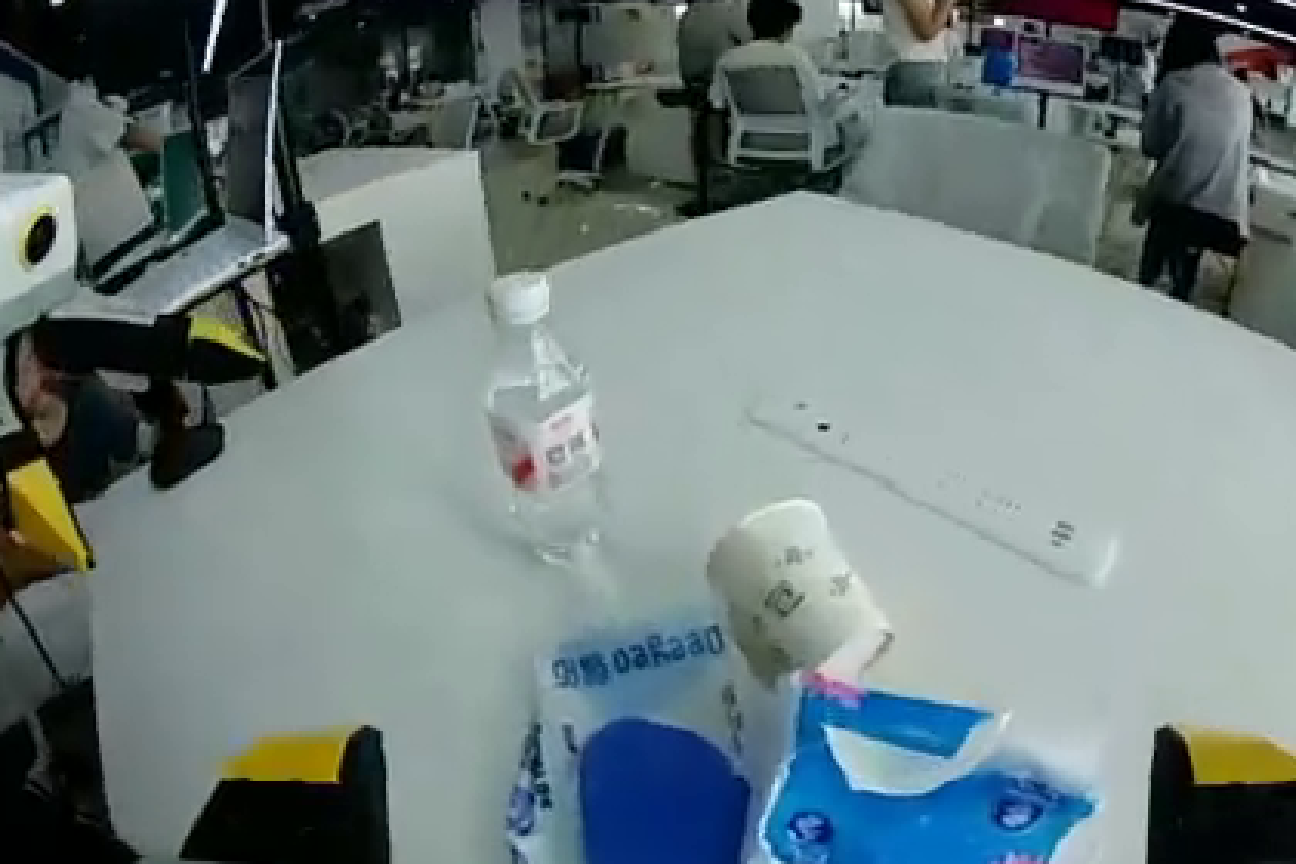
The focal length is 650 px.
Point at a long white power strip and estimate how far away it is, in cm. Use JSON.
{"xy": [1050, 535], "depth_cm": 43.2}
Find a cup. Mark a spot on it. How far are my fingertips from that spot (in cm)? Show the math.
Where the fingertips would meet: at (798, 708), depth ≈ 12.8 cm
Cup: at (803, 612), depth ≈ 31.0 cm
Ahead = object depth - fingertip depth = 31.0 - 12.8 = 18.2 cm
Right of the fingertips ≈ 1.8 cm
Down from the fingertips ≈ 2.7 cm
Straight-line distance = √(ahead² + right² + down²) = √(18.2² + 1.8² + 2.7²) = 18.5 cm
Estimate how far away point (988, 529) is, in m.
0.439
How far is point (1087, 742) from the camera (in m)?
0.299
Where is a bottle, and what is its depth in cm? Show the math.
Pixel: (544, 433)
Edges: (492, 424), (593, 409)
Size in the image = √((593 - 492)² + (424 - 409)²) = 102 px
Physical size ≈ 5.8 cm
Depth = focal length · physical size / size in the image = 650 · 5.8 / 102 = 37.0 cm
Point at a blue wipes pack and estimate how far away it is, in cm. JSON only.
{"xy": [899, 806], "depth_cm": 23.3}
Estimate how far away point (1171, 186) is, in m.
1.926
